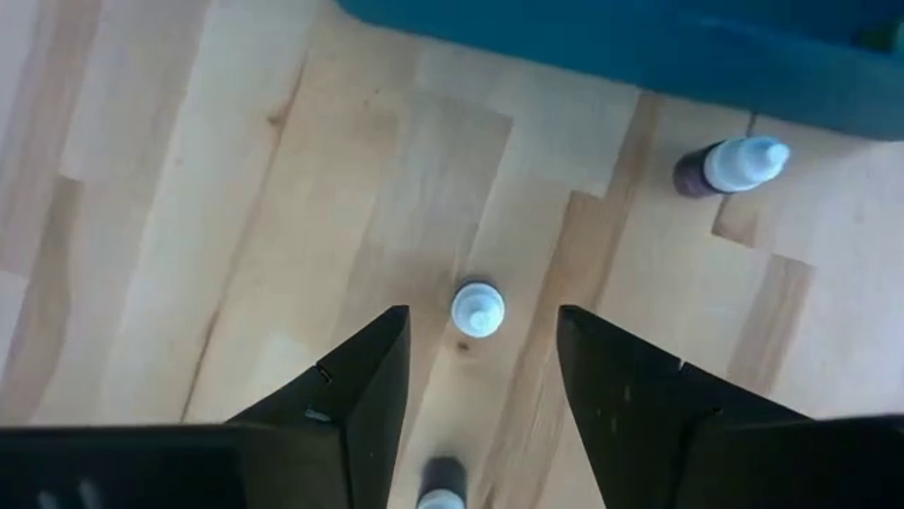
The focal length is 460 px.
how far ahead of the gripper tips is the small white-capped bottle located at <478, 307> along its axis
about 1.3 inches
